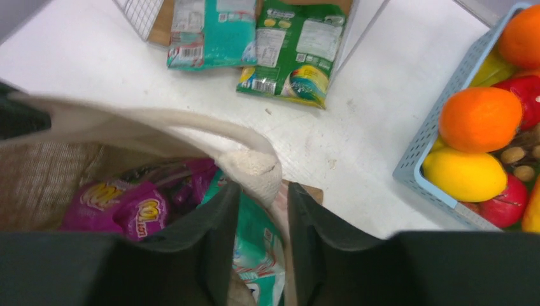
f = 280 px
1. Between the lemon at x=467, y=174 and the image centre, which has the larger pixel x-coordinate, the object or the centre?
The object.
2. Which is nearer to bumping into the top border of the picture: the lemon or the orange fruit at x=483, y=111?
The orange fruit.
